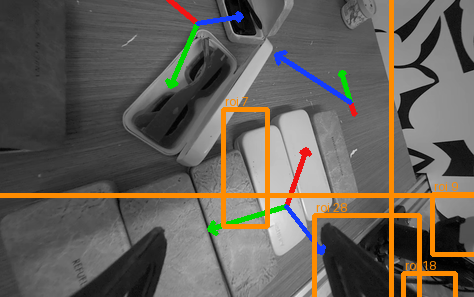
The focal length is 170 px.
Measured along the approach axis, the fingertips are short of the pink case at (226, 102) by 0.093 m.
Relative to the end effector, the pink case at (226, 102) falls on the left.
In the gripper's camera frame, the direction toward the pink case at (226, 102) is up.
